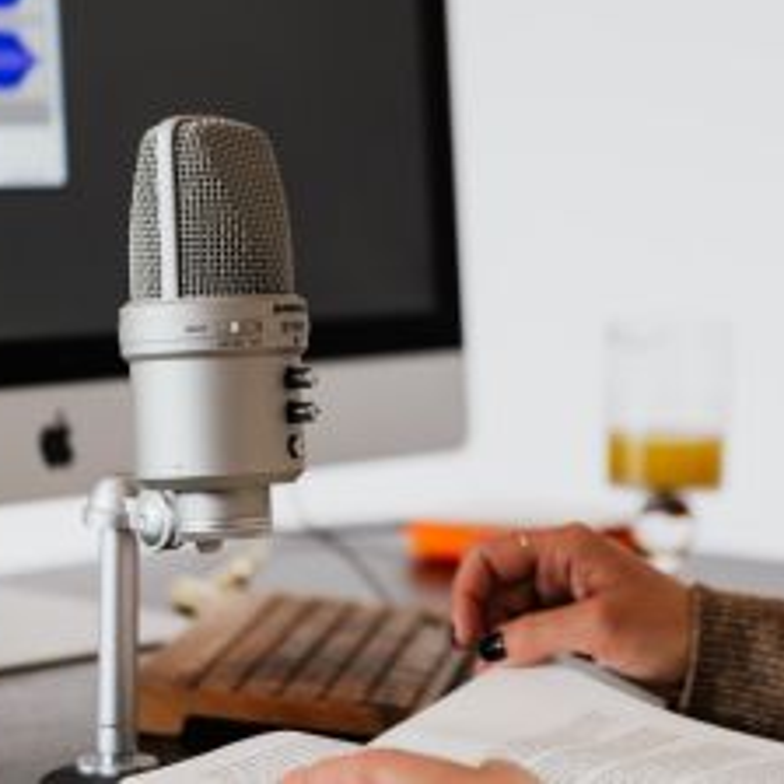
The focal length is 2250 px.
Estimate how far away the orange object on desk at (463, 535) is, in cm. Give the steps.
Opposite edges: (404, 542), (641, 542)
True size ≈ 18.1 cm
Apparent size = 641 − 404 = 237 px
Depth = focal length × true size / apparent size = 2250 × 18.1 / 237 = 171.8 cm
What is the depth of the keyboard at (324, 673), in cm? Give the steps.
Opposite edges: (140, 664), (472, 668)
True size ≈ 17.6 cm
Apparent size = √((472 − 140)² + (668 − 664)²) = 332 px
Depth = focal length × true size / apparent size = 2250 × 17.6 / 332 = 119.3 cm
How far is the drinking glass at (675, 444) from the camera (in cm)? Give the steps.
Opposite edges: (670, 318), (670, 571)
True size ≈ 20.7 cm
Apparent size = 571 − 318 = 253 px
Depth = focal length × true size / apparent size = 2250 × 20.7 / 253 = 184.1 cm
